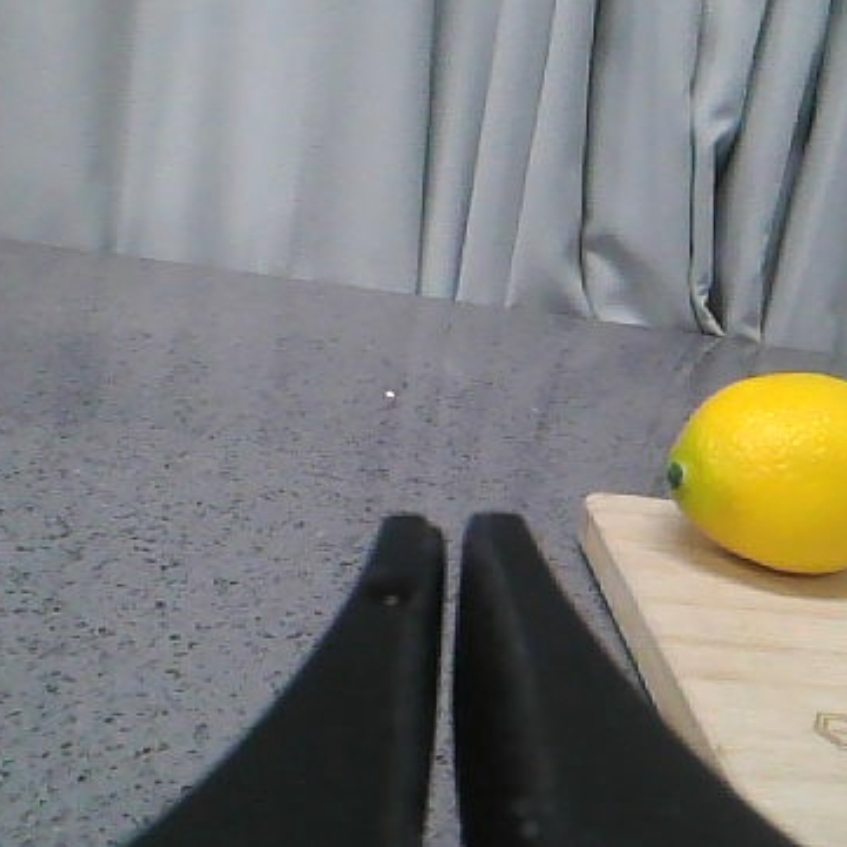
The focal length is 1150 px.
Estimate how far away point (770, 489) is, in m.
0.36
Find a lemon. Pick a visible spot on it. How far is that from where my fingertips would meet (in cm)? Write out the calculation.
Where the fingertips would meet: pixel (452, 596), depth ≈ 11.6 cm
Lemon: pixel (796, 468), depth ≈ 36.5 cm
Ahead = object depth - fingertip depth = 36.5 - 11.6 = 24.9 cm
Right of the fingertips ≈ 10.7 cm
Down from the fingertips ≈ 3.0 cm
Straight-line distance = √(ahead² + right² + down²) = √(24.9² + 10.7² + 3.0²) = 27.3 cm
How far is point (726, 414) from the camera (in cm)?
38.1
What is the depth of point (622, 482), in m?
0.50
